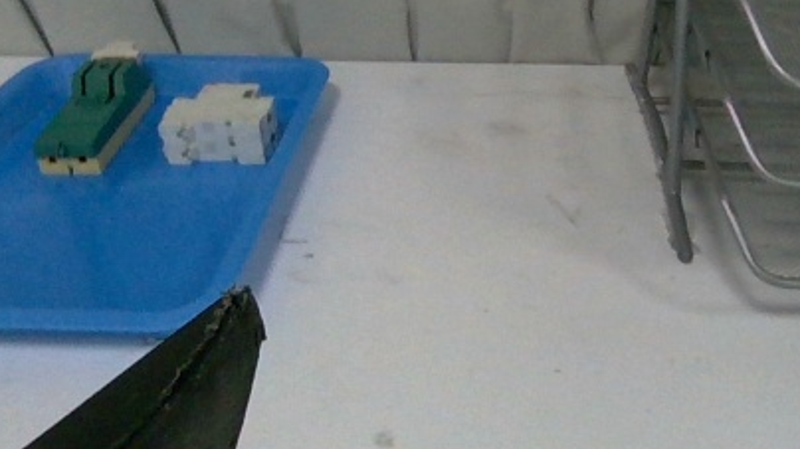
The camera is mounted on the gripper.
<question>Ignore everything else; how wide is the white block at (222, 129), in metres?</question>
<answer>0.082 metres.</answer>
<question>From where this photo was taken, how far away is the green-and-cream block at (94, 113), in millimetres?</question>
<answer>598 millimetres.</answer>
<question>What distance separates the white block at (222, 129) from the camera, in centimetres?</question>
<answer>58.0 centimetres.</answer>
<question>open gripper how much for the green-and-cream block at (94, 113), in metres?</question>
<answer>0.054 metres.</answer>
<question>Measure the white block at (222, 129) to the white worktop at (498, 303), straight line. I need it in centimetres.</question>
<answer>25.1 centimetres.</answer>
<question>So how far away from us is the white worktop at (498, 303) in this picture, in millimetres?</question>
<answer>475 millimetres.</answer>
